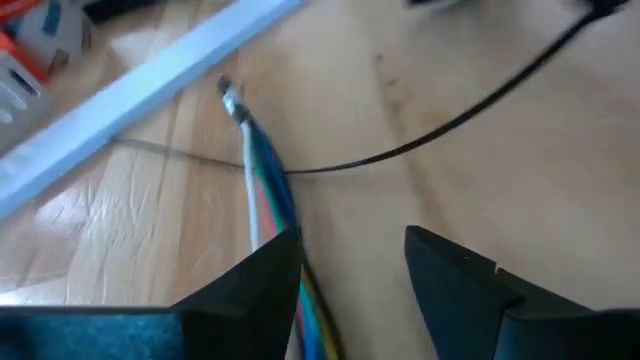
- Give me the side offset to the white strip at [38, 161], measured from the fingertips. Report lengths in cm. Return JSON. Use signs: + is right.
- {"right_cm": -19.4}
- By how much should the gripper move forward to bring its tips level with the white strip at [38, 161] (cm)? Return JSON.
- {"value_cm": 10.3}
